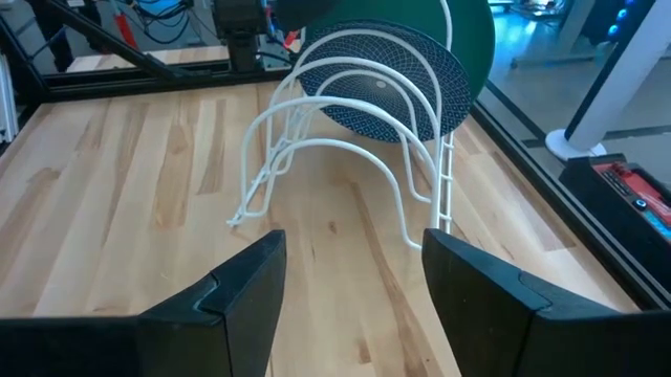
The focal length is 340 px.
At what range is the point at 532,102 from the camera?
214.3cm

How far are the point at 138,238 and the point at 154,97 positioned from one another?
32.8 centimetres

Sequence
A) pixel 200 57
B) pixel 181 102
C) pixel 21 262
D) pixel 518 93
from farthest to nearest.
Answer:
1. pixel 518 93
2. pixel 200 57
3. pixel 181 102
4. pixel 21 262

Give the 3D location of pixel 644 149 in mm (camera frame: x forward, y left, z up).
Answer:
(1800, -1648, 192)

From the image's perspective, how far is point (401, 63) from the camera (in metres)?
0.37

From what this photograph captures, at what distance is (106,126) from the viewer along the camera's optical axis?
55.2cm

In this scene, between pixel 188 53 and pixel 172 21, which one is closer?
pixel 188 53

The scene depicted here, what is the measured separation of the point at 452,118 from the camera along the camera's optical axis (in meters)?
0.42

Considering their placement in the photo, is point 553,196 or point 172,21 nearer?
point 553,196

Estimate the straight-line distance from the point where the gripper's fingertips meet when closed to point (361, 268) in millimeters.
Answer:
264

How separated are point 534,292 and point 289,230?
347 mm

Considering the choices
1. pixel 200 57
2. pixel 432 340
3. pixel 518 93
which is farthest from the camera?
pixel 518 93

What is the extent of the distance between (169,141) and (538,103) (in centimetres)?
228.2

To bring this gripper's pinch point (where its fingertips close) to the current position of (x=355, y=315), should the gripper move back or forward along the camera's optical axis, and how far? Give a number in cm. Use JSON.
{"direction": "forward", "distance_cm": 21.7}

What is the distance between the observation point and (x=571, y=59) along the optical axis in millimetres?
2516

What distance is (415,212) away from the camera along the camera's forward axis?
0.42 m

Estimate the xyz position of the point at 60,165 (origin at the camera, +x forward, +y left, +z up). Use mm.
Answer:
(482, 389, 28)

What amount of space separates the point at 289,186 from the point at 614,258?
37.1 centimetres

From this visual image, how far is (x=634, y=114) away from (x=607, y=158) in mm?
1276

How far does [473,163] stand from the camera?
0.48m

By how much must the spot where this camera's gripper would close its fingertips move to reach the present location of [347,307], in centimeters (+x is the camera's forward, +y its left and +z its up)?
(22.3, -0.3, -10.0)

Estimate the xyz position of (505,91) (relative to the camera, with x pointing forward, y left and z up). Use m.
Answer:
(2.241, -1.132, 0.618)

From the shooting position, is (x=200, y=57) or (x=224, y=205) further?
(x=200, y=57)

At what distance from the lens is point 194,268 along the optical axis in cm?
36.3

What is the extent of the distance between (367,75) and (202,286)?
0.36m

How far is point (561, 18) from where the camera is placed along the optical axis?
119.93 inches

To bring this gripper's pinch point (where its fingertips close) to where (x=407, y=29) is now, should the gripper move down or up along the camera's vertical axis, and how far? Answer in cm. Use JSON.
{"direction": "up", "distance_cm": 17.4}
